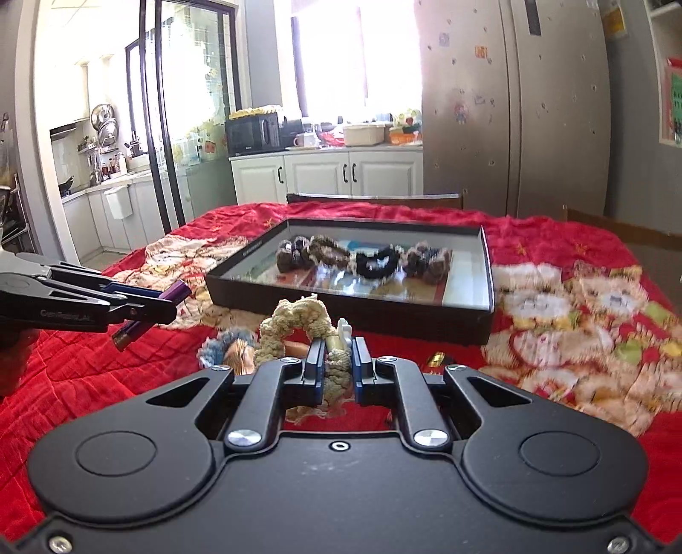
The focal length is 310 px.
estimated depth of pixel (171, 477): 4.0 centimeters
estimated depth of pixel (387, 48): 182.6 centimeters
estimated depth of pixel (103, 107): 266.7 centimeters
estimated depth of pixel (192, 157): 194.3 centimeters
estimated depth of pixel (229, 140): 206.7 centimeters
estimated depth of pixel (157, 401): 6.6 centimeters
